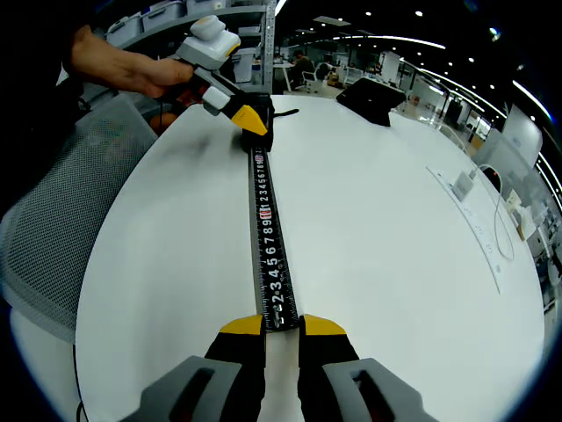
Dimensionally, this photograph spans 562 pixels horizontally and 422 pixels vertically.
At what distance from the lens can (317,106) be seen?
1.503ft

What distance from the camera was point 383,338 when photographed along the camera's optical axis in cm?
11.8

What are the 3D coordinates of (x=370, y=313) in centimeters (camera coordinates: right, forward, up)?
(7.4, 13.2, -7.6)

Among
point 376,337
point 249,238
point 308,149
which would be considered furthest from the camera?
point 308,149

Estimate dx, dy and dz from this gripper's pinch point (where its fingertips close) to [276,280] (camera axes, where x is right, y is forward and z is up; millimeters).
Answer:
(-9, 5, 21)

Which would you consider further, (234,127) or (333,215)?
(234,127)

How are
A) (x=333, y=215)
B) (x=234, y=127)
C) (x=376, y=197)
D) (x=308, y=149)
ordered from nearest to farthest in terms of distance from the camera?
1. (x=333, y=215)
2. (x=376, y=197)
3. (x=308, y=149)
4. (x=234, y=127)

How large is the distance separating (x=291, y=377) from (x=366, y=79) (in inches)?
29.40

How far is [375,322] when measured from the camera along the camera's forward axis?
0.418 ft

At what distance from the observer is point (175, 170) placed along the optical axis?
236 mm

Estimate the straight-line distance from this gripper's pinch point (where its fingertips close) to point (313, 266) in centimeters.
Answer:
4.6

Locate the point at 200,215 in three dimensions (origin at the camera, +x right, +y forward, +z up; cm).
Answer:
(-8.9, 18.6, 0.9)

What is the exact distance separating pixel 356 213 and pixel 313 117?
31.0 cm

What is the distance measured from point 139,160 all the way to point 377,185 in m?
0.452

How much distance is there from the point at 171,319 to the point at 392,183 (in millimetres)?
321

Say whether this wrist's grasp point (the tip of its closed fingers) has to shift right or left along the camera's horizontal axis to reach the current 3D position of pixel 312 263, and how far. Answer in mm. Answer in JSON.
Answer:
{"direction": "right", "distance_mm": 21}

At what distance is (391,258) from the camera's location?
0.546 feet

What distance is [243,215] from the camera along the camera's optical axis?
0.620ft

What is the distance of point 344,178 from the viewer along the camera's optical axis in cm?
23.9

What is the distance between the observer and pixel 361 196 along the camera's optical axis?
0.721 ft

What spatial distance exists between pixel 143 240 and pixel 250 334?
0.163m

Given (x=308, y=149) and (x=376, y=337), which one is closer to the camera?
(x=376, y=337)

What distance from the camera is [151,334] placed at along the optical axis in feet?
0.347

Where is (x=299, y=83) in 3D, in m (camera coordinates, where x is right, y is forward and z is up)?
(0.367, 3.424, 3.290)

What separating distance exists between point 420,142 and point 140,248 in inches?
26.25

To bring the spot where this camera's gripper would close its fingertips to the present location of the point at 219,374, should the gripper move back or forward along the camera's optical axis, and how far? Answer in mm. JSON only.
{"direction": "back", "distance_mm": 79}

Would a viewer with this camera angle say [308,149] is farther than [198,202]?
Yes
